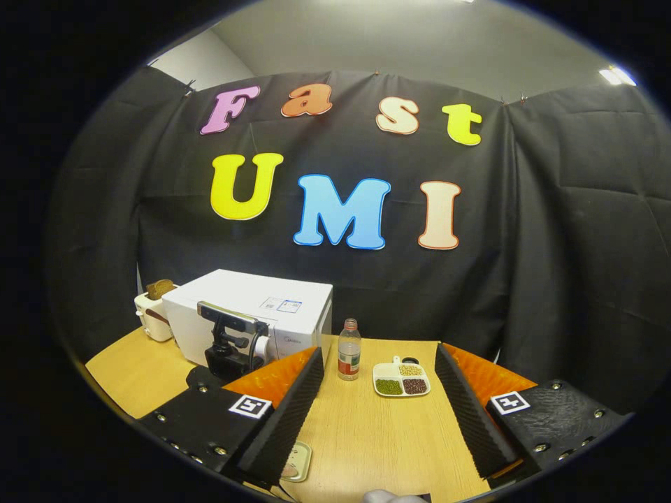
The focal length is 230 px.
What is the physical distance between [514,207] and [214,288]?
1.099 meters

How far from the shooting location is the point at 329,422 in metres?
0.363

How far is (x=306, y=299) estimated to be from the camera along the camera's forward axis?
1.808 feet

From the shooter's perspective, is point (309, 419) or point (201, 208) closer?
point (309, 419)

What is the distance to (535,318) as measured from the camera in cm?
53.6

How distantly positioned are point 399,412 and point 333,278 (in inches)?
22.58

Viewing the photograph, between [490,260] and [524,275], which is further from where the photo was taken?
[490,260]

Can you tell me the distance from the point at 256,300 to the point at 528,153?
1187 mm

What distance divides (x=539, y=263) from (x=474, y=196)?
40.1 centimetres

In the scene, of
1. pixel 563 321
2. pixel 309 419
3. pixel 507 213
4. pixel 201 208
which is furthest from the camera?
pixel 201 208

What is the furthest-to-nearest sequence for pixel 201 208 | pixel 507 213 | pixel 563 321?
pixel 201 208, pixel 507 213, pixel 563 321

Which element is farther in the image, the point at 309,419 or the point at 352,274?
the point at 352,274

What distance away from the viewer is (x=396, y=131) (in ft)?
2.537

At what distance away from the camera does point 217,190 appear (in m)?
0.842

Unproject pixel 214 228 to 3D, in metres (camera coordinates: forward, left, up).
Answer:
(0.862, 0.525, 0.111)

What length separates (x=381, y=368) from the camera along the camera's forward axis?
55.5 centimetres

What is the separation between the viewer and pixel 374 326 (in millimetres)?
835

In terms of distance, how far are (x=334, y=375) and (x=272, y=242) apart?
22.73 inches

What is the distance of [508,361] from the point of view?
56.8 cm

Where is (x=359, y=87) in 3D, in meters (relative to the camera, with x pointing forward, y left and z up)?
(0.766, -0.060, 0.859)

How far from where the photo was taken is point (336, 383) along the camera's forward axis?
509mm

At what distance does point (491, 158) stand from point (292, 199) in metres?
0.873

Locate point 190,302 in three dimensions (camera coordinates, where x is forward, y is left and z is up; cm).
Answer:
(44.0, 35.3, -12.9)
